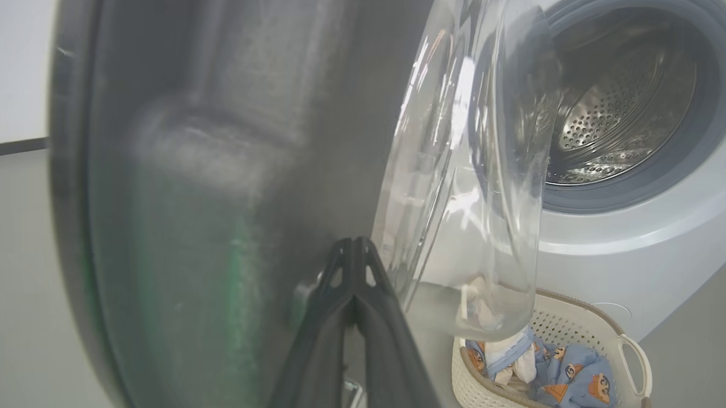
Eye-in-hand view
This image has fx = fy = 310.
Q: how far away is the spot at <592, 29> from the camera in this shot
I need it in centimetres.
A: It's 38.9 cm away.
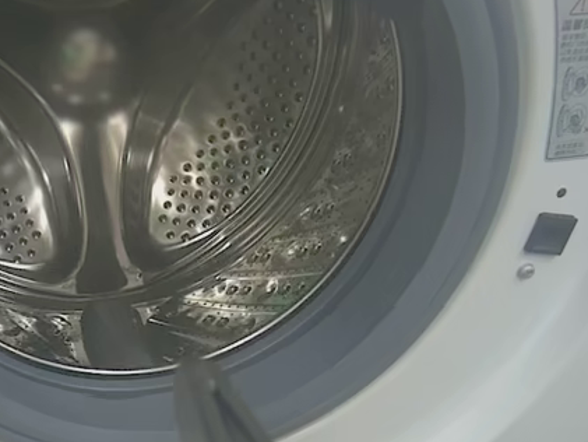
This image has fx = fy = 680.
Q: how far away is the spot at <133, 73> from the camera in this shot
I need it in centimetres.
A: It's 62.5 cm away.
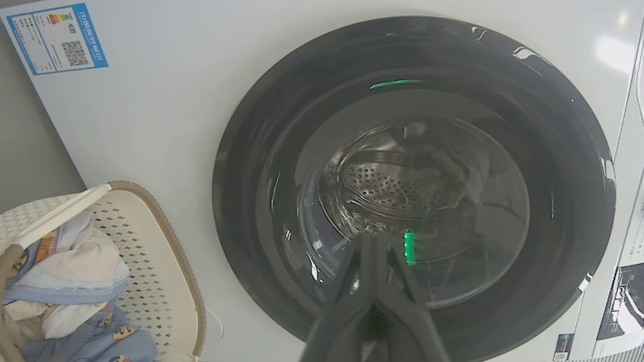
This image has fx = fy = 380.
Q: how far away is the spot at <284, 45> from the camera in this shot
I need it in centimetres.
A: It's 42.1 cm away.
